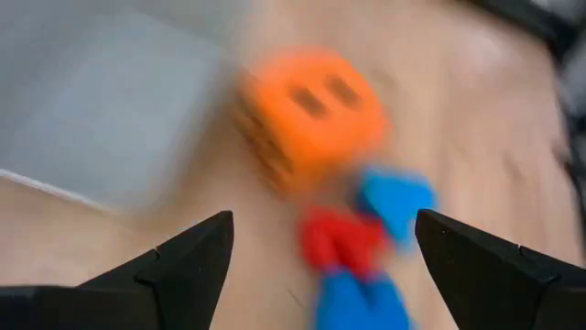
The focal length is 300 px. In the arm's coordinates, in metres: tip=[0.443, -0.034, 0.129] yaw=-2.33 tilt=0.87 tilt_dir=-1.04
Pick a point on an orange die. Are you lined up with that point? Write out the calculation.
Orange die: at (311, 104)
Where the gripper would land if lowered straight down: (256, 270)
Offset right in the image ≈ 0.015 m
Offset up in the image ≈ 0.092 m
Image right, in the arm's axes = (cos(yaw), sin(yaw)) = (cos(-2.33), sin(-2.33)) = (-0.688, -0.725)
Image up, in the arm's axes = (-sin(yaw), cos(yaw)) = (0.725, -0.688)
Move = offset right × image right + offset up × image up = 0.015 × (-0.688, -0.725) + 0.092 × (0.725, -0.688) = (0.056, -0.074) m
Target = tip + move = (0.443, -0.034) + (0.056, -0.074) = (0.499, -0.108) m
Distance to move = √(0.056² + (-0.074)²) = 0.093 m
Lined up (within 0.02 m)? 0.093 ≥ 0.02, so no
